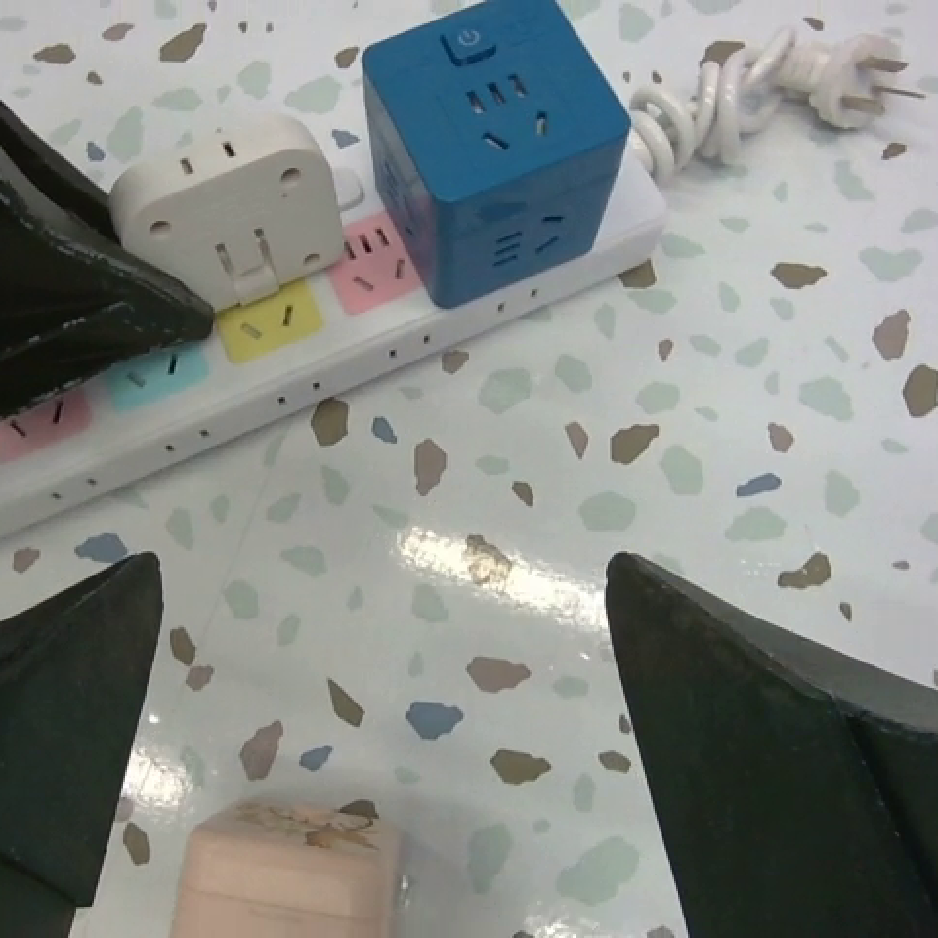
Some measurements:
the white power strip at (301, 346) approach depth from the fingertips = 118 millimeters.
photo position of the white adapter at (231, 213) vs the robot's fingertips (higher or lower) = Higher.
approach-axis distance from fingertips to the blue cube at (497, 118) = 129 millimeters.
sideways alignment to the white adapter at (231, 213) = 44 millimeters left.
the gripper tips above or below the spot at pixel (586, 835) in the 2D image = Above.
